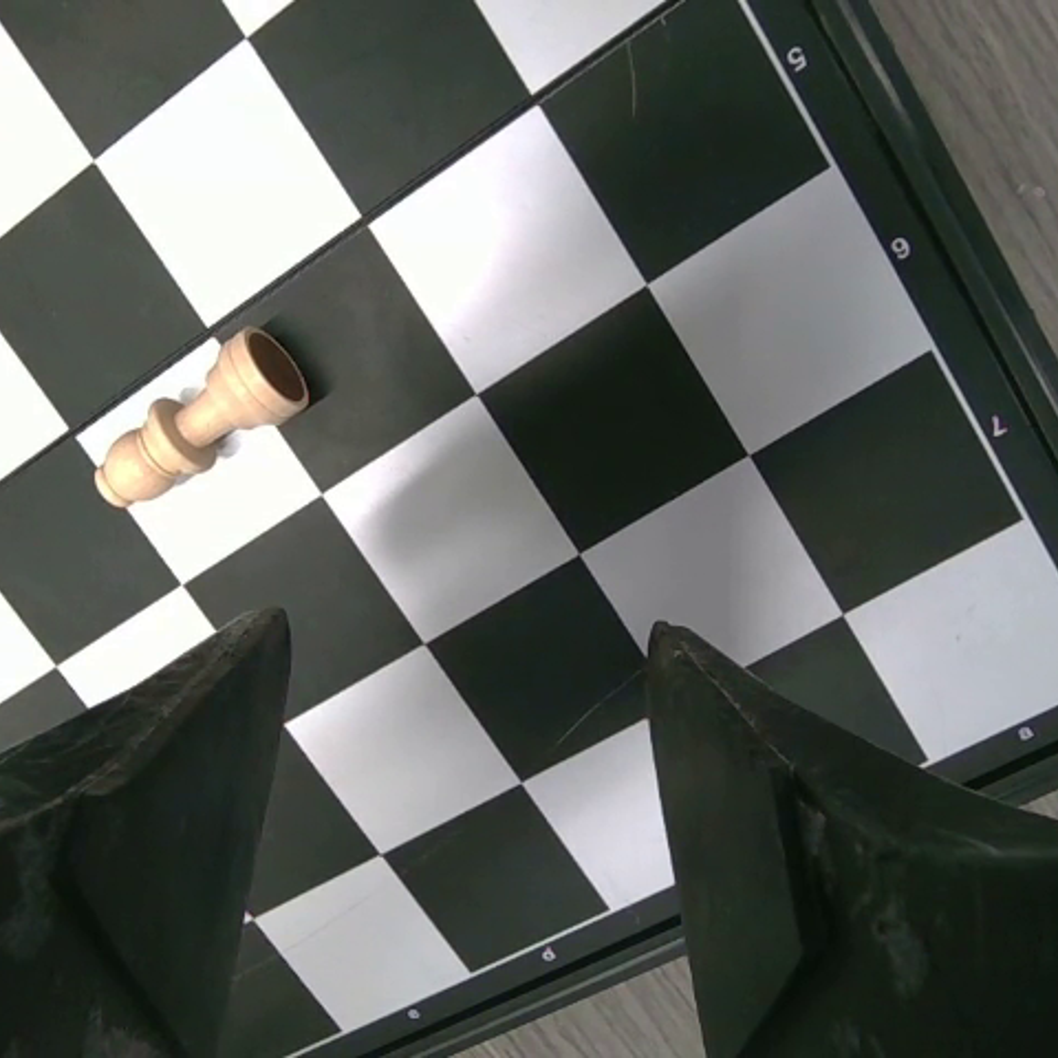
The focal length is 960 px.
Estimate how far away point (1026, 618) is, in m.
0.174
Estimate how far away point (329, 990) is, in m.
0.216
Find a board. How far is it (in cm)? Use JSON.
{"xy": [587, 225], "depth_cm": 16.5}
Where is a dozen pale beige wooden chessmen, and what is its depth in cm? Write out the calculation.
Pixel: (256, 395)
Edge pixels: (98, 485), (289, 358)
Apparent size = √((289 - 98)² + (485 - 358)²) = 229 px
Physical size ≈ 4.3 cm
Depth = focal length · physical size / apparent size = 960 · 4.3 / 229 = 18.0 cm
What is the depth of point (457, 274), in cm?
16.9
